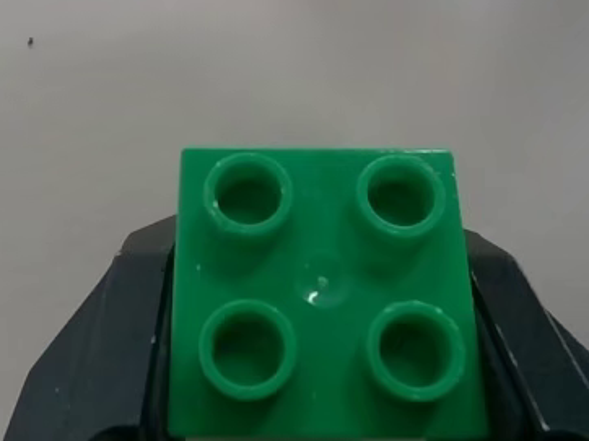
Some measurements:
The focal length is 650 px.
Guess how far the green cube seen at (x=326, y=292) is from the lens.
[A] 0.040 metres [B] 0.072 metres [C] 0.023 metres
[B] 0.072 metres

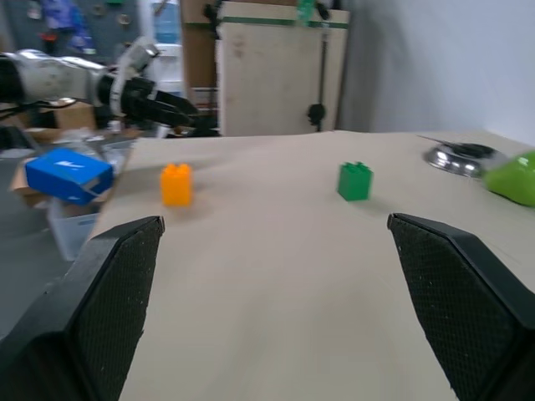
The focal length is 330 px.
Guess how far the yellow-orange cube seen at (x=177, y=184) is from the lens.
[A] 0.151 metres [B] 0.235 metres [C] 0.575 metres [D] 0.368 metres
[D] 0.368 metres

